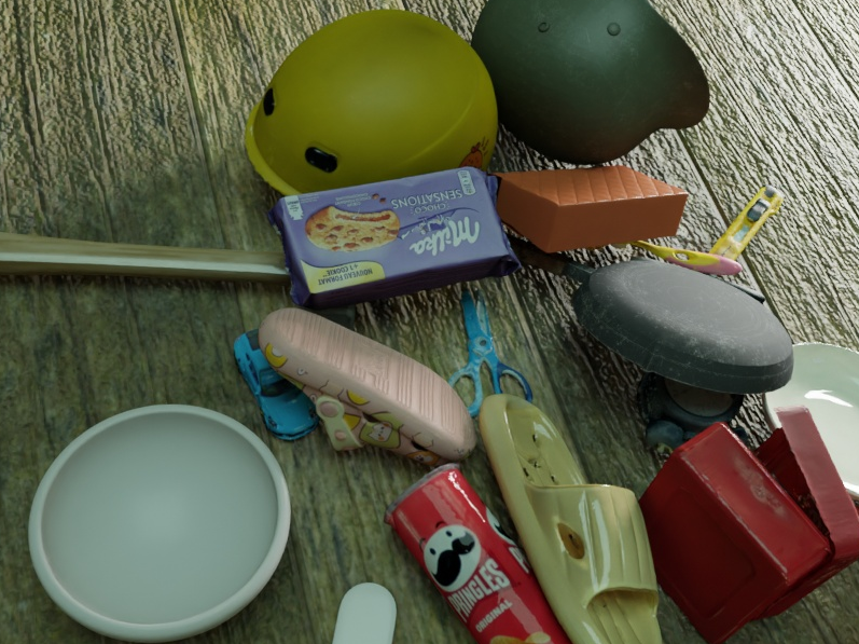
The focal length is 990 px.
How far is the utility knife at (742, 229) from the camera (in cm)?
101.7
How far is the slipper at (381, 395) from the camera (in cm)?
80.2
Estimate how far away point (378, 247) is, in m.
0.808
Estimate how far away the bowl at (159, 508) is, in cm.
72.1
